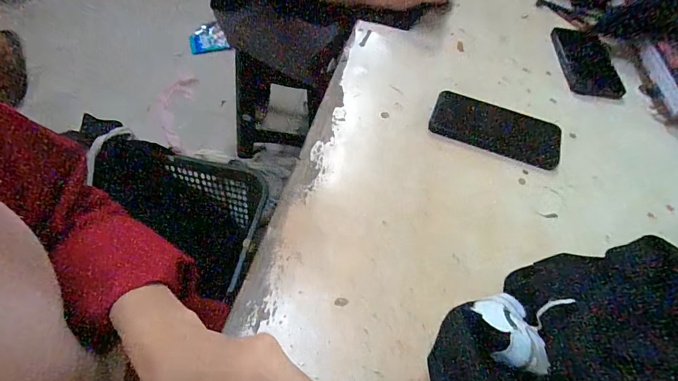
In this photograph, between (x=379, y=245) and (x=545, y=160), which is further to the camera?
(x=545, y=160)

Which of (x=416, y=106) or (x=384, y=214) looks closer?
(x=384, y=214)

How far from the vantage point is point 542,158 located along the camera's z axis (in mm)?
473

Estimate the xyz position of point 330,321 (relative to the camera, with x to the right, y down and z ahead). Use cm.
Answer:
(-0.7, 12.3, 34.7)

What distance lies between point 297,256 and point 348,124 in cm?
20.1

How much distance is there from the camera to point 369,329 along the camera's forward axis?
349 mm

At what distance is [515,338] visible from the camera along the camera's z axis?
286mm

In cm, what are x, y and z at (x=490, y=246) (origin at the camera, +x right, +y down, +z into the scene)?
(16.4, 6.1, 40.6)

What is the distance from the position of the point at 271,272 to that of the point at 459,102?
0.336 m

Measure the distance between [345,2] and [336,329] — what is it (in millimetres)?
521

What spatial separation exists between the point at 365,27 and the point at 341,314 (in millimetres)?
463

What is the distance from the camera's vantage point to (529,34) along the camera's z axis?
2.077 ft

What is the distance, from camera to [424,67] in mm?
570

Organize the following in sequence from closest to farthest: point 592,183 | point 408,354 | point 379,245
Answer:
point 408,354 < point 379,245 < point 592,183

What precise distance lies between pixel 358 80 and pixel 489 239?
285 millimetres

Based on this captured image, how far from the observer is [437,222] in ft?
1.390

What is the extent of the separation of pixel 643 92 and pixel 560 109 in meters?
0.158

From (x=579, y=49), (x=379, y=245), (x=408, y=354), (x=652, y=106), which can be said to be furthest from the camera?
(x=579, y=49)

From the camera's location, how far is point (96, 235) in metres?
0.321

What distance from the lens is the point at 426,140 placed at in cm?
48.5

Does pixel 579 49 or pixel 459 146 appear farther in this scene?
pixel 579 49

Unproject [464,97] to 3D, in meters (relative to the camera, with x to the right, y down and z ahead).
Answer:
(0.170, -0.126, 0.511)

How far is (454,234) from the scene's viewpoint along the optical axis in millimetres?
415
